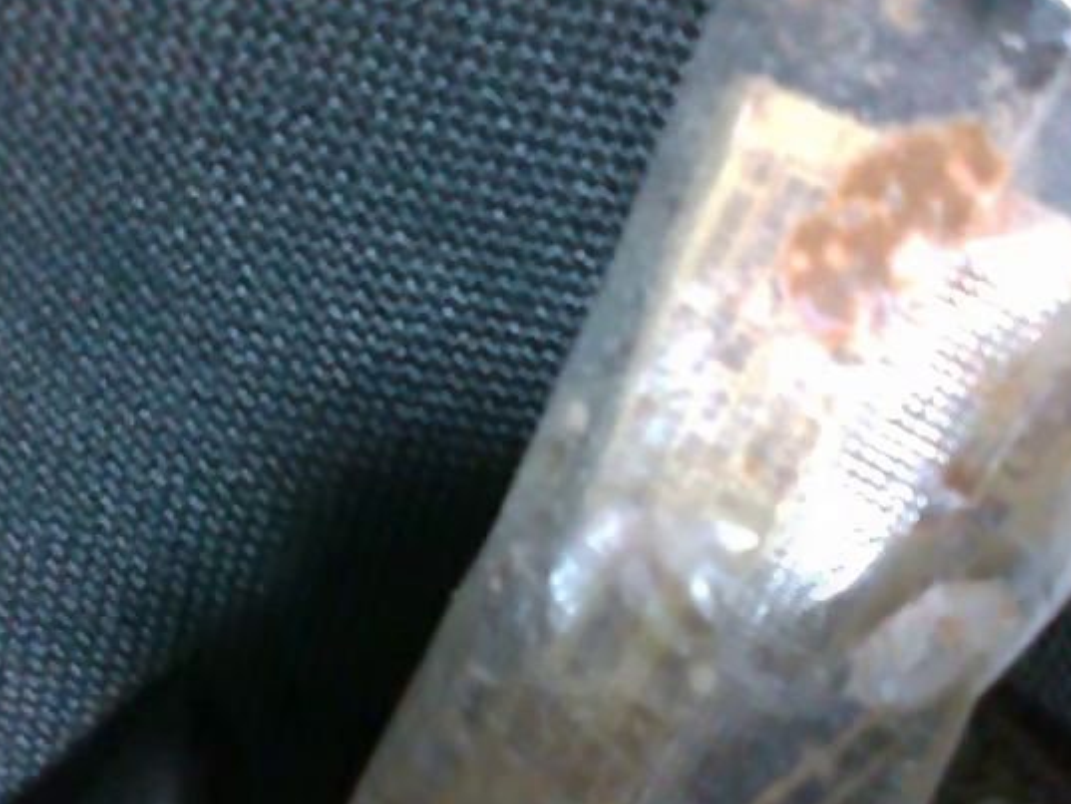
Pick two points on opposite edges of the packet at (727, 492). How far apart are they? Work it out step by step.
Real size ≈ 3.7 cm
Opposite edges: (548, 410), (1035, 635)
Apparent size = √((1035 - 548)² + (635 - 410)²) = 536 px
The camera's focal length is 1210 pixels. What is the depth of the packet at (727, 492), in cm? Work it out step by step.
Depth = focal length × real size / apparent size = 1210 × 3.7 / 536 = 8.4 cm
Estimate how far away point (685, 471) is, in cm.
8.3
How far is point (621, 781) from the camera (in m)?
0.088
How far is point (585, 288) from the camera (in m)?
0.106
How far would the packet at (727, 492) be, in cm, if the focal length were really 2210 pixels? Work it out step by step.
Depth = focal length × real size / apparent size = 2210 × 3.7 / 536 = 15.3 cm
